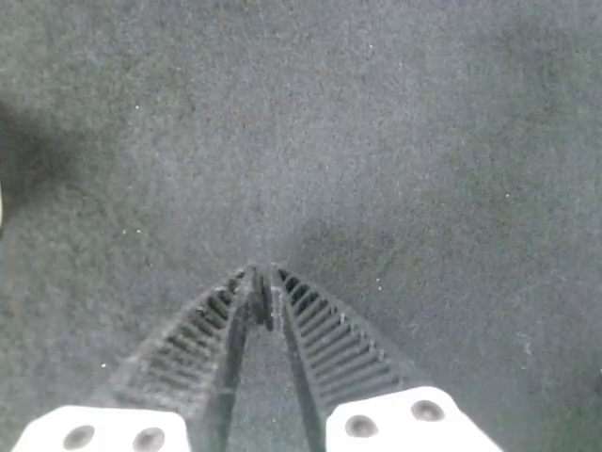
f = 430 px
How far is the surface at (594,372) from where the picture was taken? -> Around 14.6 cm
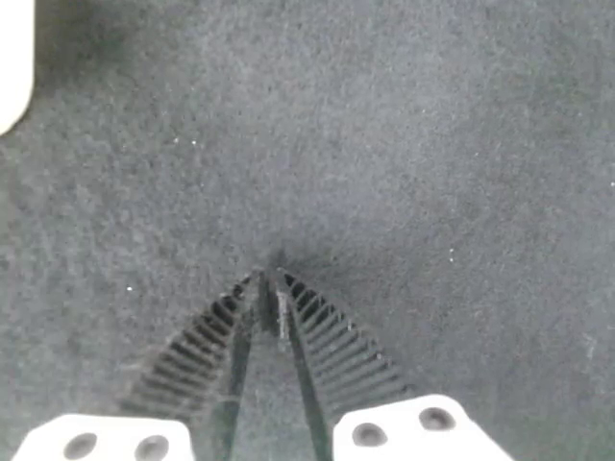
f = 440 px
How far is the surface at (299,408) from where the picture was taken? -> Around 12.9 cm
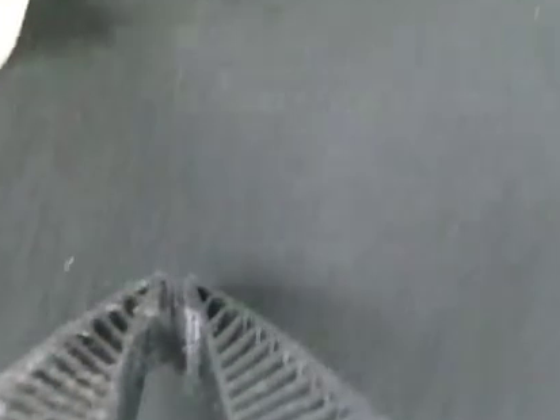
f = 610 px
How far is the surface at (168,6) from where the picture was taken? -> Around 17.0 cm
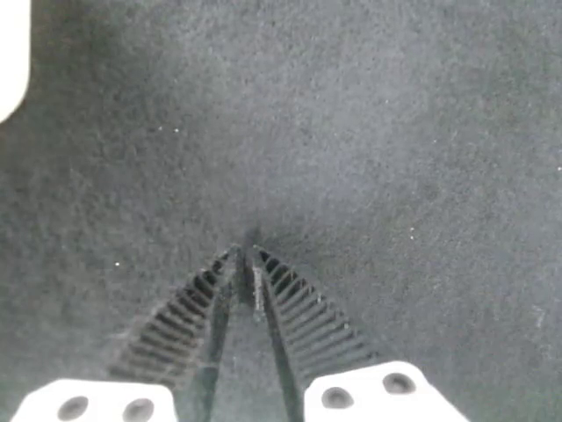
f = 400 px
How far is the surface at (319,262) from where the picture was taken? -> Around 12.8 cm
